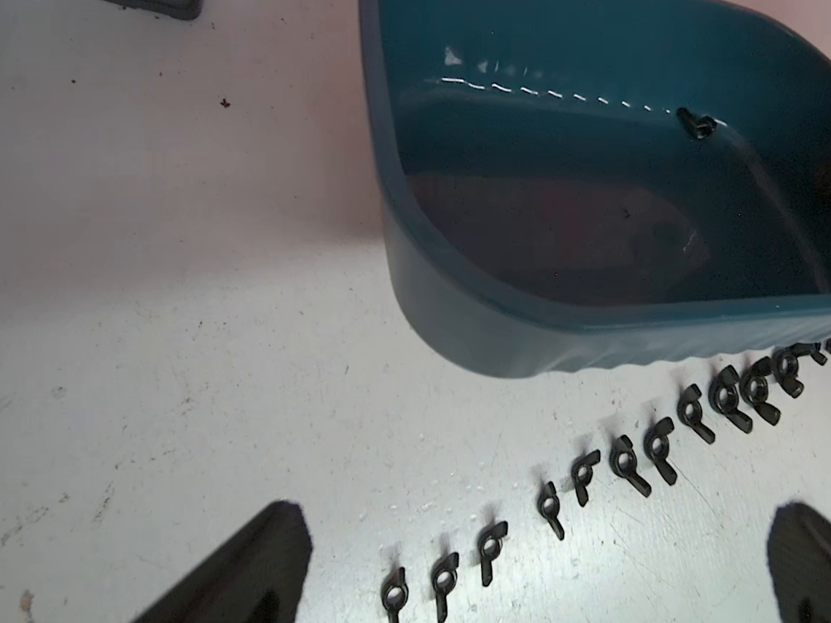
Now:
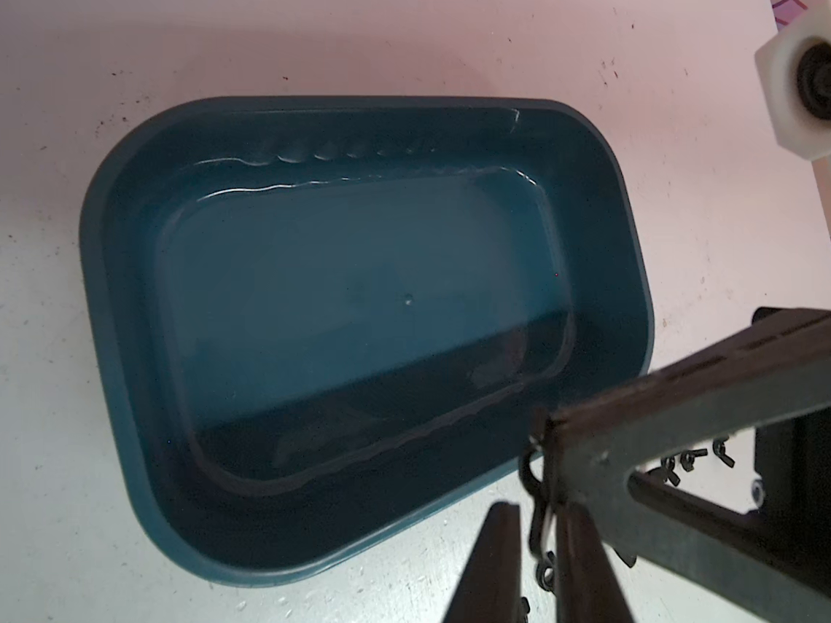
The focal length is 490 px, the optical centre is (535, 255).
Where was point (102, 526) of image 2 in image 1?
[338, 254]
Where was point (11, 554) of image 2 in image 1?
[279, 257]
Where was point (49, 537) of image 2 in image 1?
[304, 252]
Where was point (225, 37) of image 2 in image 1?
out of view
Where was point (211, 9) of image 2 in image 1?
out of view
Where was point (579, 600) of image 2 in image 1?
on the gripper
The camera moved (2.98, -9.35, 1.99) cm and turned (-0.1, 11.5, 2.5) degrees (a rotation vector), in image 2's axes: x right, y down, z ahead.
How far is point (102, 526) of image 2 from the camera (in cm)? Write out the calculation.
Same point in image 1: (338, 254)
Lens distortion: small, but non-square pixels can throw off triangulation
Estimated depth ≈ 18.9 cm
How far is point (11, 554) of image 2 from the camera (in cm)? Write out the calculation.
Same point in image 1: (279, 257)
Lens distortion: small, but non-square pixels can throw off triangulation
Estimated depth ≈ 17.4 cm
